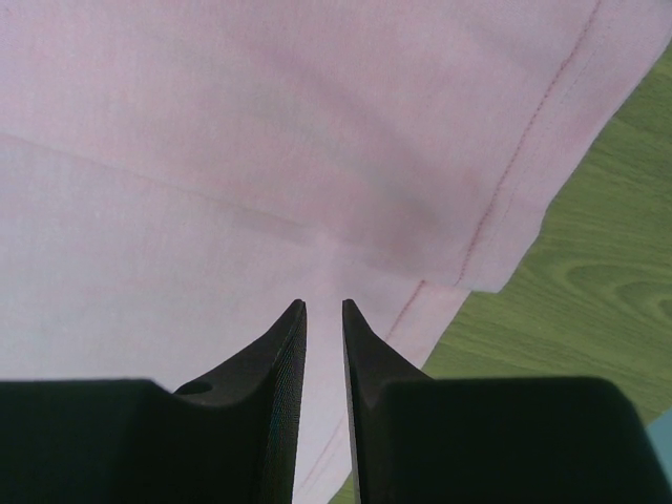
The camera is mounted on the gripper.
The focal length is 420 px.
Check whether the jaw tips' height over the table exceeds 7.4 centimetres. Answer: no
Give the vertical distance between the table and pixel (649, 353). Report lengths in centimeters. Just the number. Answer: 0
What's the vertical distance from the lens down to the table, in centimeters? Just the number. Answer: 15
